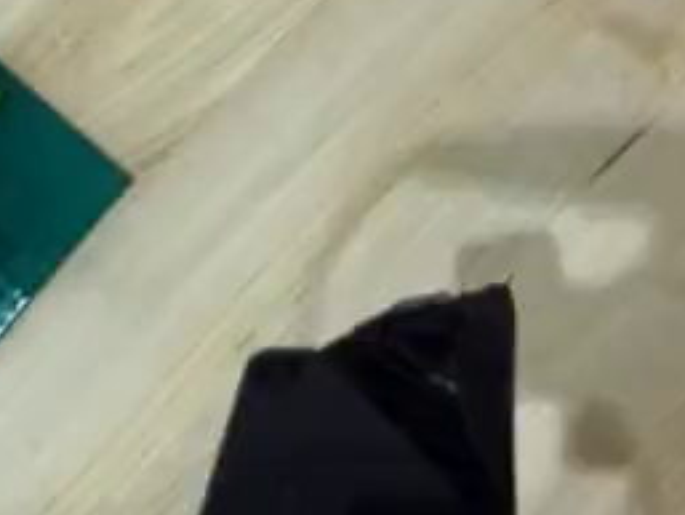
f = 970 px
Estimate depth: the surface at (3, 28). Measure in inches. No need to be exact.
18 inches
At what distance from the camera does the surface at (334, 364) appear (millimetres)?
166 millimetres
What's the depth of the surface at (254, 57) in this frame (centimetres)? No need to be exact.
43 centimetres
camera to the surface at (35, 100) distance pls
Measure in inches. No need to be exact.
18 inches
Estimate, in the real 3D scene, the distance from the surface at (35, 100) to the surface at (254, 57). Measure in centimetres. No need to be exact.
10 centimetres
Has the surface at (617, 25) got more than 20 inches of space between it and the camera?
no
